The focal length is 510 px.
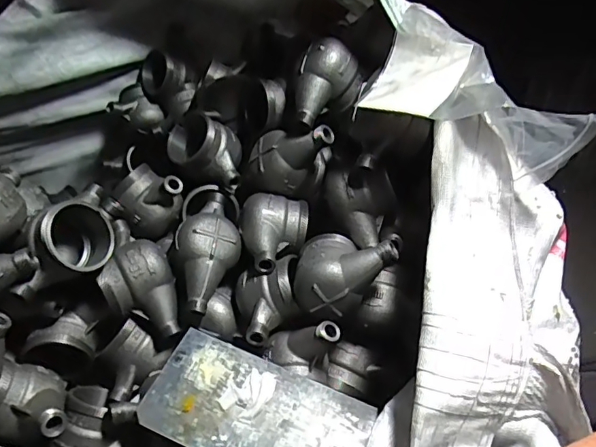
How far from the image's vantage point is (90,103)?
2.873 feet

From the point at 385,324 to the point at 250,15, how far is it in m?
0.49

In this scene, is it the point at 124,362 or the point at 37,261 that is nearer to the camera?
the point at 37,261

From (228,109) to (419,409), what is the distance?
1.568 ft

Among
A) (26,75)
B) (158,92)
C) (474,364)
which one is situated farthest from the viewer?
(158,92)

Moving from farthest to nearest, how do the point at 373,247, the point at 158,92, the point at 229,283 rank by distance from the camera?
the point at 158,92 → the point at 229,283 → the point at 373,247

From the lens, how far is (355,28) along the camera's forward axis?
0.76 meters

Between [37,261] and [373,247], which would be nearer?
[37,261]

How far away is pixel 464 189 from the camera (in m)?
0.55

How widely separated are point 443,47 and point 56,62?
1.901 feet

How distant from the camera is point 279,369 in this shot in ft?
1.92

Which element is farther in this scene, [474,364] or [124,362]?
[124,362]

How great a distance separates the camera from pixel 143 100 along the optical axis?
85.1 centimetres

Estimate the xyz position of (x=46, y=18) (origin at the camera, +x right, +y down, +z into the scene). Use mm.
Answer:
(-373, -305, 777)

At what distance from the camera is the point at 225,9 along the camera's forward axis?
765 millimetres

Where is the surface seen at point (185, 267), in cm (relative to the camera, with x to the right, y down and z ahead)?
(-13.4, 5.3, 61.3)

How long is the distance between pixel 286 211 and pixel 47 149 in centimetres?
56.1

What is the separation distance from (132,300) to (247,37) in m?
0.46

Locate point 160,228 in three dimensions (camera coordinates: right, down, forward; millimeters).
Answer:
(-182, 8, 685)

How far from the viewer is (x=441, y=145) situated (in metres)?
0.55

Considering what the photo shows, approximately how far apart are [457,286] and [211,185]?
0.36 m

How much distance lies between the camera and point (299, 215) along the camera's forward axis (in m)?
0.65

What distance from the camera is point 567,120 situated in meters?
0.45
